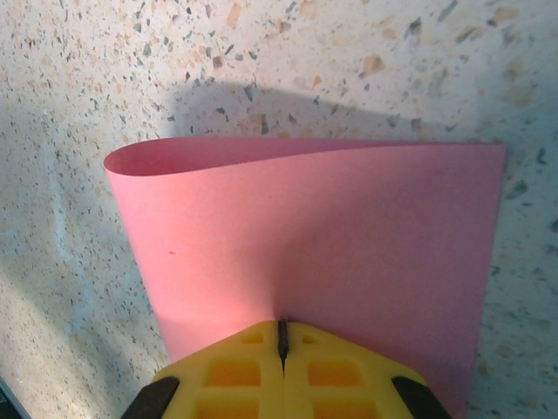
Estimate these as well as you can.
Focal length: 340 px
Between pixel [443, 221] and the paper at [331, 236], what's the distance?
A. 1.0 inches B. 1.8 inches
A
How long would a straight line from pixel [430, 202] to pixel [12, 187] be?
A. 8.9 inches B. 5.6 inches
A
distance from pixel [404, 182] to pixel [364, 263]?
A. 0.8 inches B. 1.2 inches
A
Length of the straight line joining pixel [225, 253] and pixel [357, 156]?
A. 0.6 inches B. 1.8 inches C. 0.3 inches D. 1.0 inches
B
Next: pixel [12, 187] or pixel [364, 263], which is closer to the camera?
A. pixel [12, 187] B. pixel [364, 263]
B
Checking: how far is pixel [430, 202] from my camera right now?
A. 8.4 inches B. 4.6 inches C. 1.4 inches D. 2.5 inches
D
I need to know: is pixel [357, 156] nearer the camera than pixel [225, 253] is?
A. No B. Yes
B
